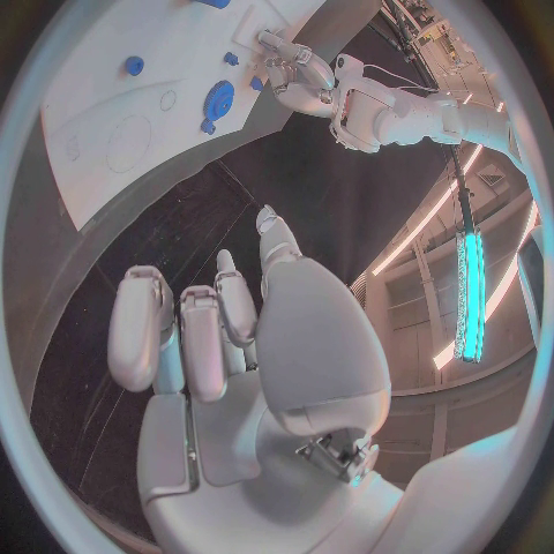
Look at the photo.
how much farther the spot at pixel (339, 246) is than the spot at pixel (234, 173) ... 25.5 centimetres
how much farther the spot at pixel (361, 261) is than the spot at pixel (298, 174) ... 33.3 centimetres
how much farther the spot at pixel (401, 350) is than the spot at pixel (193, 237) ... 108.9 centimetres
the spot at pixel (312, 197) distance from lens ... 100.2 centimetres
